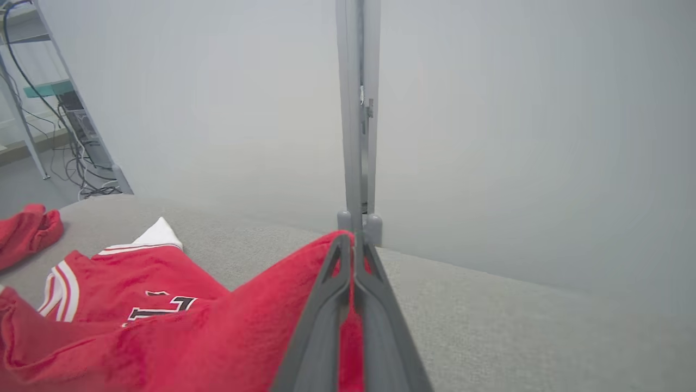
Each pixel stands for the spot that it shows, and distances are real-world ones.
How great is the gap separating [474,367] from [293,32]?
565 millimetres

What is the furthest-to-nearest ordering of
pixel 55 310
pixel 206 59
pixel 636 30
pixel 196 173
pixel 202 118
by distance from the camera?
1. pixel 196 173
2. pixel 202 118
3. pixel 206 59
4. pixel 636 30
5. pixel 55 310

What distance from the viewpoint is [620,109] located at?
0.357m

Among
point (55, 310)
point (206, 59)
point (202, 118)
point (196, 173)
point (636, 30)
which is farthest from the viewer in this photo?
point (196, 173)

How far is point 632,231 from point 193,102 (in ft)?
3.080

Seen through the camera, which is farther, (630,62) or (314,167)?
(314,167)

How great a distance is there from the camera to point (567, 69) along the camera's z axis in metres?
0.361

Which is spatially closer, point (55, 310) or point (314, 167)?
point (55, 310)

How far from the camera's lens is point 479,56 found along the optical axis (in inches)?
15.64

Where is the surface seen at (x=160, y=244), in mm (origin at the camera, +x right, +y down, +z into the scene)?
(-231, 34, 328)

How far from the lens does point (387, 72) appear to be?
1.513 ft

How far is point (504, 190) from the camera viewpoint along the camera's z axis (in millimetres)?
480

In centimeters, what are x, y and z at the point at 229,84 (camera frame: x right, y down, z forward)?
(-26.1, -29.4, 58.9)

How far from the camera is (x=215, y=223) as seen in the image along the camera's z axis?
0.414m

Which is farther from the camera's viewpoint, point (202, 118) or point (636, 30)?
point (202, 118)

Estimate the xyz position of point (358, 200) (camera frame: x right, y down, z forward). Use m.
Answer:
(0.024, -0.039, 0.621)

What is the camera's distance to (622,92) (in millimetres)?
348

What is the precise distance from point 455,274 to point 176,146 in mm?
820

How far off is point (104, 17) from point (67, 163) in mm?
1383

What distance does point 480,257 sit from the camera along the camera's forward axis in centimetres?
57.0

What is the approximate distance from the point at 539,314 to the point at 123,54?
1014 mm

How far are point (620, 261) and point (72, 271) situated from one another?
80.4 centimetres

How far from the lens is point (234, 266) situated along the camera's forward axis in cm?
31.8
